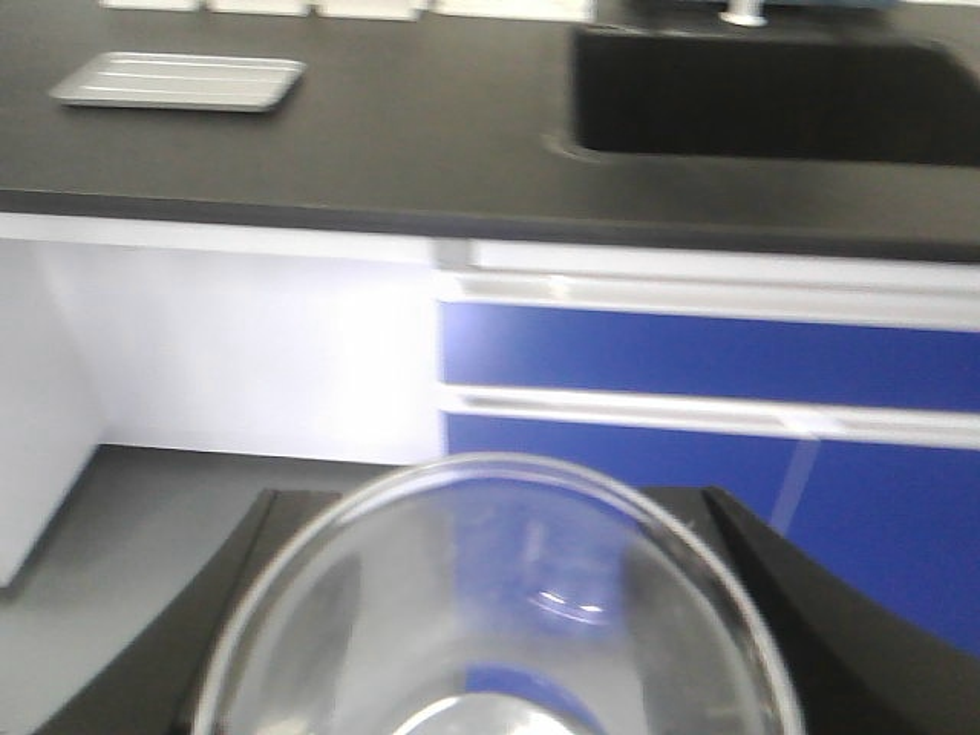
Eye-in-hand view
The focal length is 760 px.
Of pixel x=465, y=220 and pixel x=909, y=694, pixel x=465, y=220 is lower.
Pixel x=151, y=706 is 26.6 centimeters above the countertop.
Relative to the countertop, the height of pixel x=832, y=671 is 26.6 centimeters.
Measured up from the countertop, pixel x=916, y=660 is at 26.9 centimeters.
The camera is 33.9 centimeters above the countertop.
